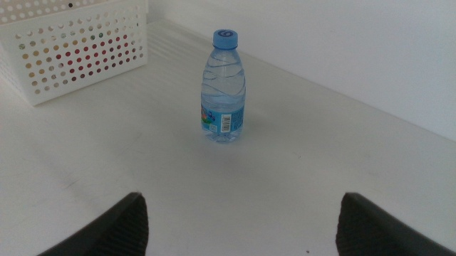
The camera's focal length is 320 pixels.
the bottle left/right of gripper: left
forward end effector travel left to the bottle (centimetres): 32
